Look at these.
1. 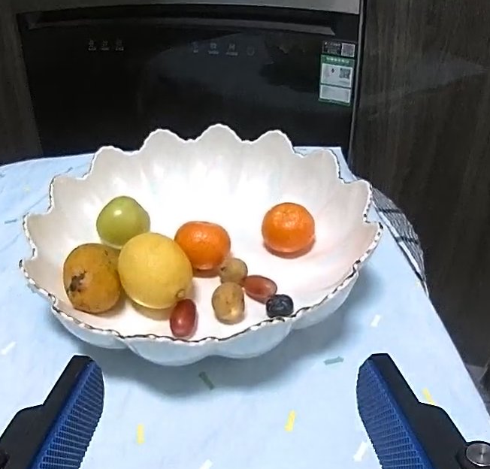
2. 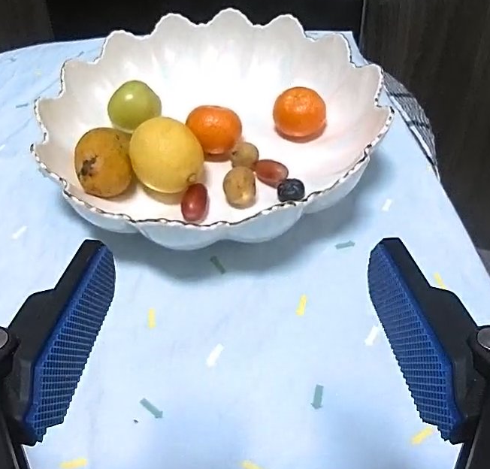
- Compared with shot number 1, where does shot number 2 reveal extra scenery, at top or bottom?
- bottom
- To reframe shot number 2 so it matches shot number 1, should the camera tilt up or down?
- up
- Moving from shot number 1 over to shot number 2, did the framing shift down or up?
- down
